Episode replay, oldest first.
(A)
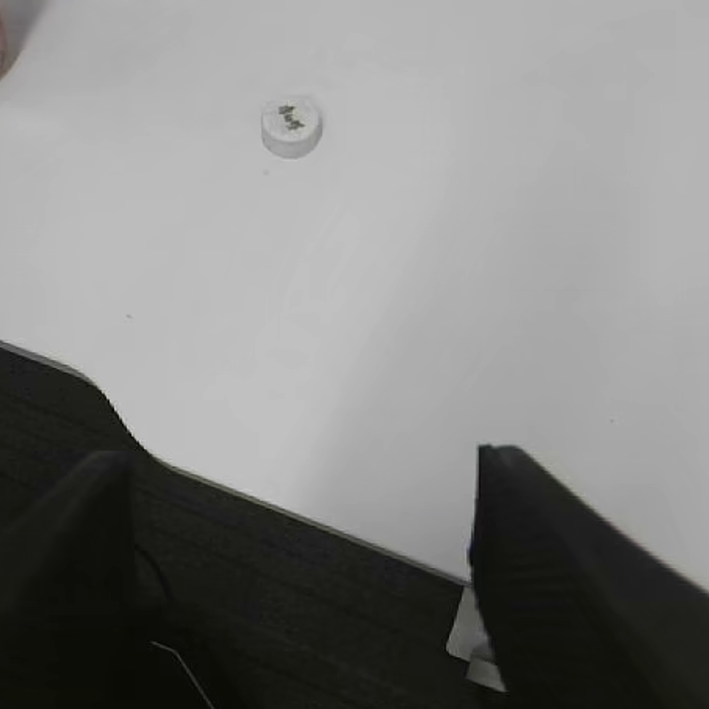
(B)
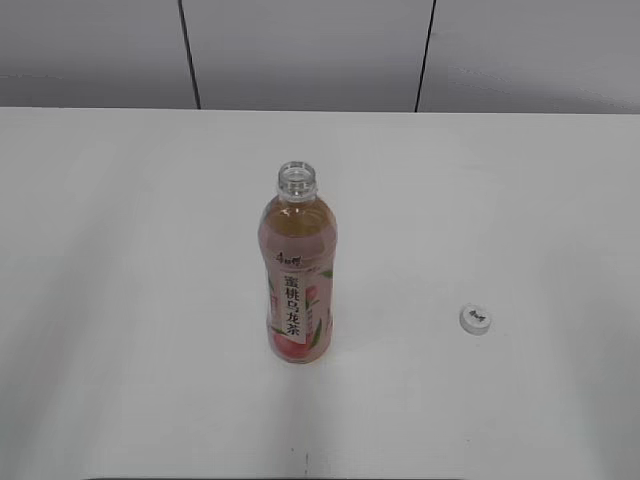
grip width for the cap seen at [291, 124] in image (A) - 0.03 m
